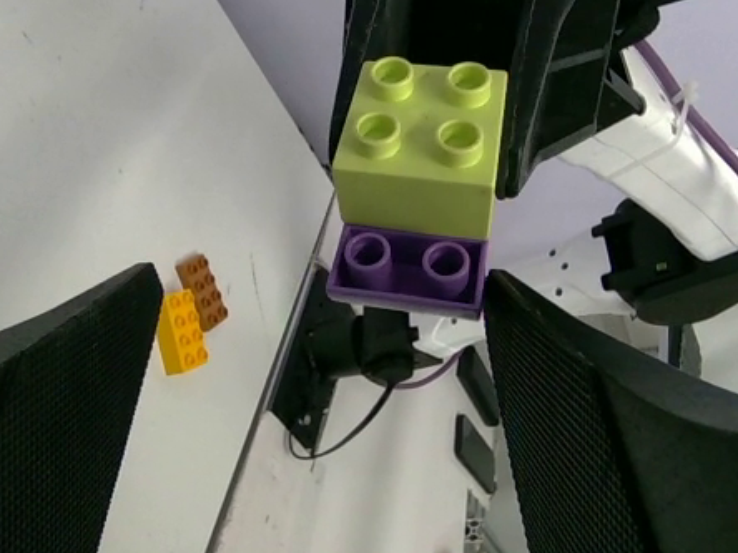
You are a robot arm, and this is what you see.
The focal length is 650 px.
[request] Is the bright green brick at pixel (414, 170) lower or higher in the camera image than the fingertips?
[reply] higher
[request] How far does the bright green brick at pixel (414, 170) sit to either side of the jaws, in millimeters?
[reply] 19 millimeters to the right
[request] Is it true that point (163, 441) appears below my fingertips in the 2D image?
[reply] yes
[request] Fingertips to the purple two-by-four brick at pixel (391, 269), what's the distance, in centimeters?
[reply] roughly 2.0 centimeters
